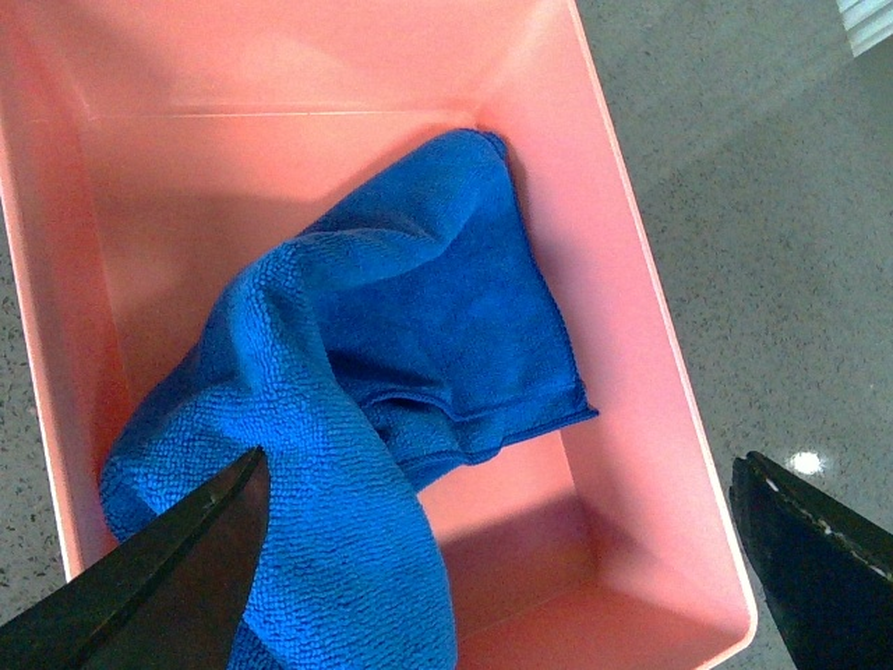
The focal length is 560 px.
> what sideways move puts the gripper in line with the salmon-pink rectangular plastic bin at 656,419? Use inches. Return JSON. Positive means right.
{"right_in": 3.3}
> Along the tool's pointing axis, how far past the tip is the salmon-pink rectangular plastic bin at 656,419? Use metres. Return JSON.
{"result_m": 0.119}
